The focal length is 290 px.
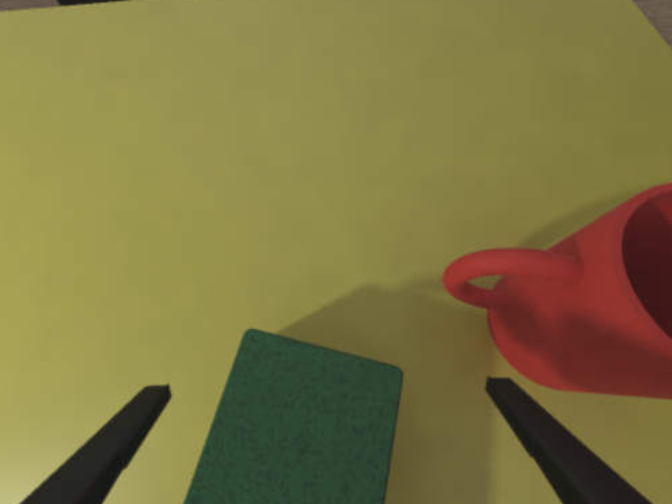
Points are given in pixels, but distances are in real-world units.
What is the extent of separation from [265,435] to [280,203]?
0.431 feet

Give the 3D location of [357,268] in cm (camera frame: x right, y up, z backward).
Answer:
(1.3, -1.0, -17.5)

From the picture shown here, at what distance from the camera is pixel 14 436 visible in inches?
5.70

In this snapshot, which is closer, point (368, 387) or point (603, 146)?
point (368, 387)

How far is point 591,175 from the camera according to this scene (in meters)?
0.196

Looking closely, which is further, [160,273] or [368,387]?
[160,273]

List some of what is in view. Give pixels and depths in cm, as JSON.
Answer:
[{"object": "mug", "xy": [593, 303], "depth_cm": 9.3}, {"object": "sponge", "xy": [299, 432], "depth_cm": 11.2}]

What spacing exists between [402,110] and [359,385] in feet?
0.642

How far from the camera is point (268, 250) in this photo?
0.180 meters

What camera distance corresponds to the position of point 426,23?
0.857 ft

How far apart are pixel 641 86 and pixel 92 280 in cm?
41.0

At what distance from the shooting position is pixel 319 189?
0.197m

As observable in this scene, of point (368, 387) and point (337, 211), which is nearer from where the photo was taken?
point (368, 387)

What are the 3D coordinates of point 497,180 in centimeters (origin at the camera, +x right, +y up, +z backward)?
(10.8, 4.8, -19.6)

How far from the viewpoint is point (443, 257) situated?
17.6 centimetres

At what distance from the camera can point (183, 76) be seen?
0.243 metres

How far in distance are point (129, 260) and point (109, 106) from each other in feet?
0.463

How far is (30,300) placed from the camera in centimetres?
17.2
